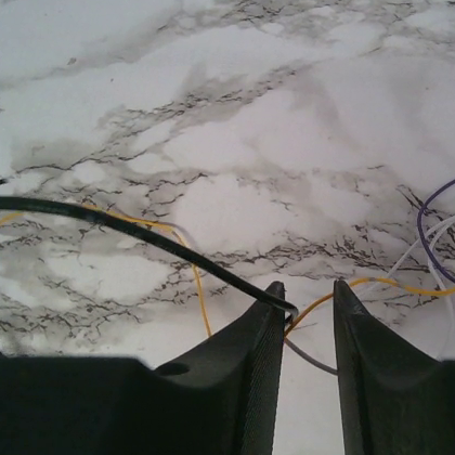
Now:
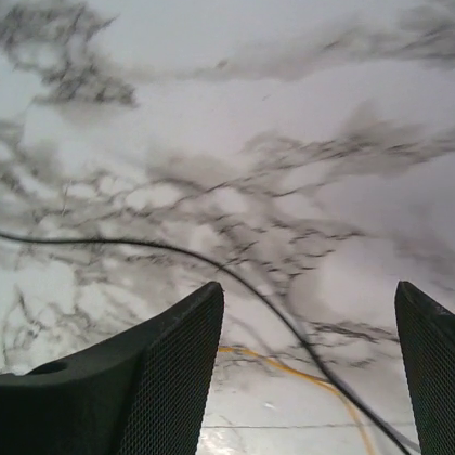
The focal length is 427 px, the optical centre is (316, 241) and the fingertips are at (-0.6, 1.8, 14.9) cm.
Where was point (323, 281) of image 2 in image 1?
[177, 222]
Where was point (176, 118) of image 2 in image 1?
[35, 113]
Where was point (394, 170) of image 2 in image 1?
[227, 114]
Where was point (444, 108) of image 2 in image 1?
[261, 57]
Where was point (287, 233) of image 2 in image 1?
[142, 188]
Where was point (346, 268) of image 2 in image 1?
[195, 206]
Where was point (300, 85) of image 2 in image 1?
[141, 63]
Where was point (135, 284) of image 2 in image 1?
[8, 268]
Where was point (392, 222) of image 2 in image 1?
[231, 158]
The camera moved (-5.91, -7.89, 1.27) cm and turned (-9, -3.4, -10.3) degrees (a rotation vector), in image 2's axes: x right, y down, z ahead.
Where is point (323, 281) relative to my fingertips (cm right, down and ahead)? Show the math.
Match in image 1: (177, 222)
Lens distortion: small
Corrected for the turn = (177, 222) rotated by (9, 3.4, 10.3) degrees = (213, 132)
Shift in y = 132 - 281 = -149 px
Pixels from centre = 132 - 241 = -109 px
Depth = (focal length * move down - pixels from centre * move ahead) / shift = (427 * (-7.89) - (-109) * 1.27) / (-149) = (-3369.03 - (-138.43)) / (-149) = -3230.6 / (-149) = 21.7 cm
Right of the camera = (x - centre x) * depth / focal length = (323 - 316) * 21.7 / 427 = 0.4 cm
Down from the camera = (y - centre y) * depth / focal length = (281 - 241) * 21.7 / 427 = 2.0 cm
From the fingertips = (right, down, depth) - fingertips = (0.4, 2.0, 21.7) - (-0.6, 1.8, 14.9) = (1.0, 0.2, 6.8) cm
Would the fingertips close on that exact spot? no
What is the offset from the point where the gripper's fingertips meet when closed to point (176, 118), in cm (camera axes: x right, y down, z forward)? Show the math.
Match in image 1: (35, 113)
Lens distortion: small
Corrected for the turn = (35, 113) rotated by (9, 3.4, 10.3) degrees = (86, -7)
Shift in y = -7 - 118 = -125 px
Pixels from centre = -7 - 241 = -248 px
Depth = (focal length * move down - pixels from centre * move ahead) / shift = (427 * (-7.89) - (-248) * 1.27) / (-125) = (-3369.03 - (-314.96)) / (-125) = -3054.07 / (-125) = 24.4 cm
Right of the camera = (x - centre x) * depth / focal length = (176 - 316) * 24.4 / 427 = -8.0 cm
Down from the camera = (y - centre y) * depth / focal length = (118 - 241) * 24.4 / 427 = -7.0 cm
From the fingertips = (right, down, depth) - fingertips = (-8.0, -7.0, 24.4) - (-0.6, 1.8, 14.9) = (-7.4, -8.8, 9.5) cm
Would the fingertips close on that exact spot? no
